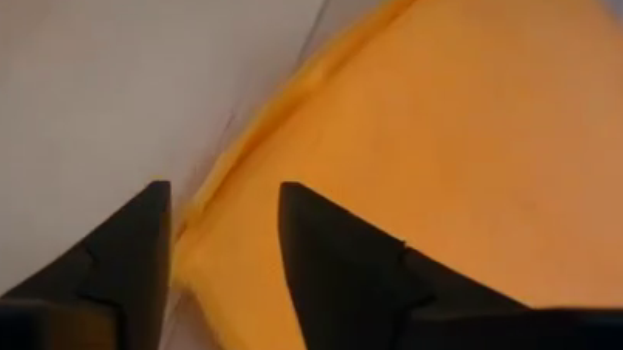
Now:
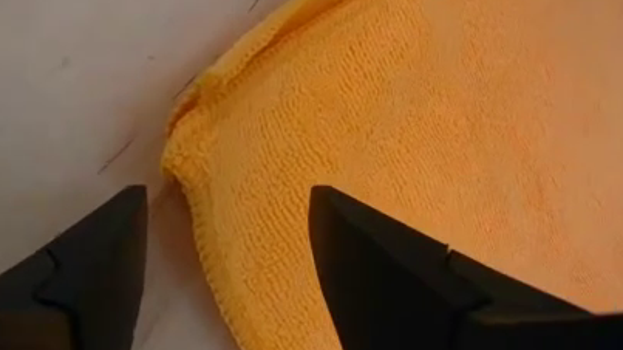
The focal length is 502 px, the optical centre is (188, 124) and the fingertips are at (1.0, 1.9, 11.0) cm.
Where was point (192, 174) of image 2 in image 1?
[195, 279]
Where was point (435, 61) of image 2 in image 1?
[392, 129]
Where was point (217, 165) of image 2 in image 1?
[217, 268]
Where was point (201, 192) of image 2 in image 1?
[205, 291]
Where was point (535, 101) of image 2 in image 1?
[501, 137]
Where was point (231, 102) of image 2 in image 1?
[214, 219]
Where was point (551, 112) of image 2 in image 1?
[524, 139]
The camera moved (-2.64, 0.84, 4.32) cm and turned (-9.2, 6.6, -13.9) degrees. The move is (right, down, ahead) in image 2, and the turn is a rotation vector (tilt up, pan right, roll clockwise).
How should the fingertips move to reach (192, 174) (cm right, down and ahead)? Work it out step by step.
Match in image 1: (195, 279)
Lens distortion: small
Corrected for the turn = (195, 279) rotated by (9.2, -6.6, 13.9) degrees = (111, 186)
Parallax in x = 111 - 192 = -81 px
Pixels from centre = 111 - 188 = -77 px
Depth = (focal length · move right - pixels from centre · move ahead) / parallax = (502 · (-2.64) - (-77) · 4.32) / (-81) = (-1325.28 - (-332.64)) / (-81) = -992.64 / (-81) = 12.3 cm
Right of the camera = (x - centre x) · depth / focal length = (192 - 188) · 12.3 / 502 = 0.1 cm
Down from the camera = (y - centre y) · depth / focal length = (174 - 124) · 12.3 / 502 = 1.2 cm
From the fingertips = (right, down, depth) - fingertips = (0.1, 1.2, 12.3) - (1.0, 1.9, 11.0) = (-0.9, -0.7, 1.3) cm
Between the fingers? maybe
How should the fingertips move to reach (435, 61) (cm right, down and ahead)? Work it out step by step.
Match in image 1: (392, 129)
Lens distortion: small
Corrected for the turn = (392, 129) rotated by (9.2, -6.6, 13.9) degrees = (331, 91)
Parallax in x = 331 - 435 = -104 px
Pixels from centre = 331 - 188 = 143 px
Depth = (focal length · move right - pixels from centre · move ahead) / parallax = (502 · (-2.64) - 143 · 4.32) / (-104) = (-1325.28 - 617.76) / (-104) = -1943.04 / (-104) = 18.7 cm
Right of the camera = (x - centre x) · depth / focal length = (435 - 188) · 18.7 / 502 = 9.2 cm
Down from the camera = (y - centre y) · depth / focal length = (61 - 124) · 18.7 / 502 = -2.3 cm
From the fingertips = (right, down, depth) - fingertips = (9.2, -2.3, 18.7) - (1.0, 1.9, 11.0) = (8.2, -4.2, 7.7) cm
Between the fingers? no
